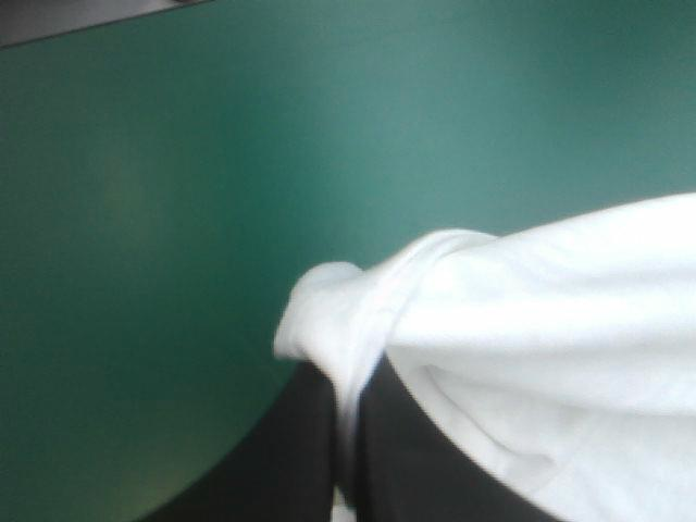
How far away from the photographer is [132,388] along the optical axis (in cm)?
28.1

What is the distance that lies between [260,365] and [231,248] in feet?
0.22

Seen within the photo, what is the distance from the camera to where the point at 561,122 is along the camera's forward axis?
0.974 ft

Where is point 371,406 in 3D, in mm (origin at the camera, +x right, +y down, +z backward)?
(4, 28, -87)

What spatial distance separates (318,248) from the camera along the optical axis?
11.47 inches

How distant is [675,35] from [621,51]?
3.2cm

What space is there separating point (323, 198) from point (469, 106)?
98 millimetres

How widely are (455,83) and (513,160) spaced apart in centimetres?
5.8

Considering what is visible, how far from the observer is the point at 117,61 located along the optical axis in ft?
1.13

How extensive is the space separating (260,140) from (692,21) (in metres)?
0.26

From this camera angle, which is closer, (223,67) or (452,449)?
(452,449)

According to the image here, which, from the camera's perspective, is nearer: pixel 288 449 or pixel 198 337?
pixel 288 449

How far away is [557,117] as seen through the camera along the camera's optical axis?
0.30m

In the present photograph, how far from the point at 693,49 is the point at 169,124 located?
0.993ft

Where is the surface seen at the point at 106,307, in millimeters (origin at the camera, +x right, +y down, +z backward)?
(-130, 40, -296)

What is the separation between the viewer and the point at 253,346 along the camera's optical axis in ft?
0.92

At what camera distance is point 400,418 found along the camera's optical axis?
8.3 cm

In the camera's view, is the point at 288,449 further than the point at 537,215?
No

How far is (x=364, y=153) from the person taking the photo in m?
0.30

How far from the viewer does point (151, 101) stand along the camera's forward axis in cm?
33.2

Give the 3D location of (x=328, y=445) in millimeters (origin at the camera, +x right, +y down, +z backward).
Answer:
(-2, 31, -80)
